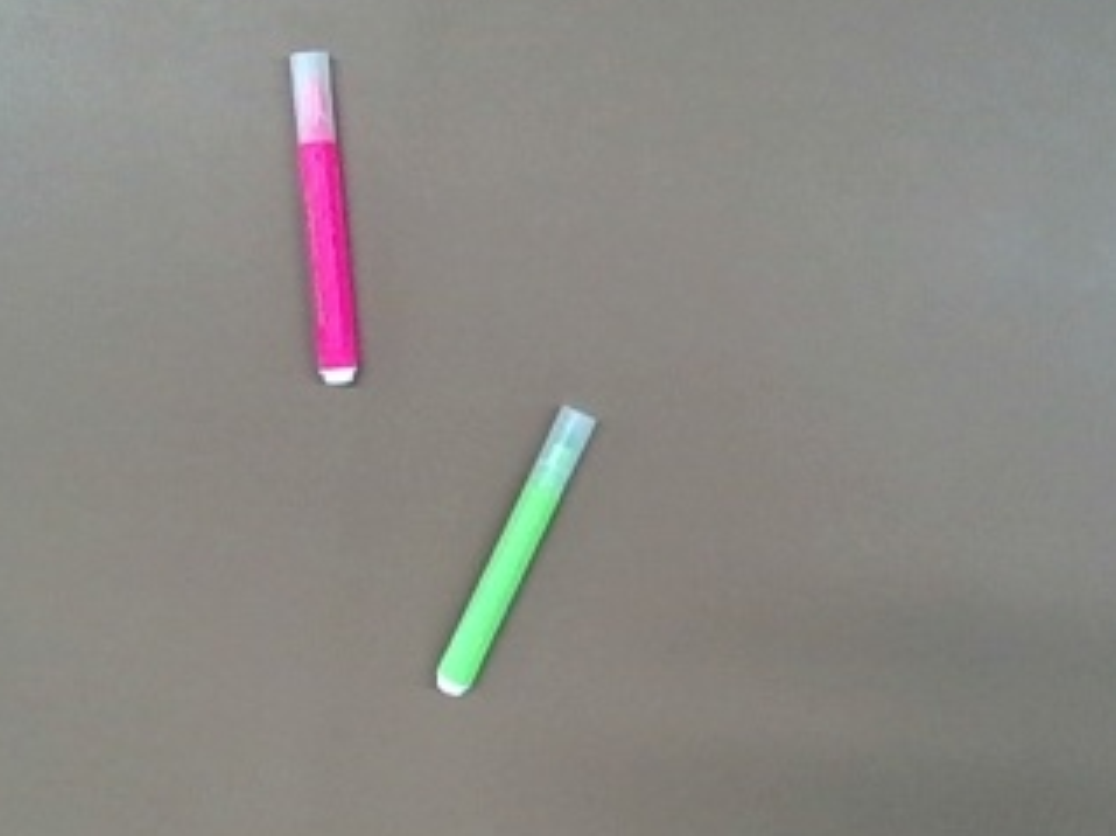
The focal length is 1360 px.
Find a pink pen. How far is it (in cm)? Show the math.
Pixel: (309, 68)
Edge pixels: (311, 52), (339, 383)
Size in pixels = √((339 - 311)² + (383 - 52)²) = 332 px
Actual size ≈ 13.2 cm
Depth = focal length × actual size / size in pixels = 1360 × 13.2 / 332 = 54.1 cm
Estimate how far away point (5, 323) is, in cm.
56.2
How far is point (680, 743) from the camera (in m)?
0.588
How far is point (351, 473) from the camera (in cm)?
57.0
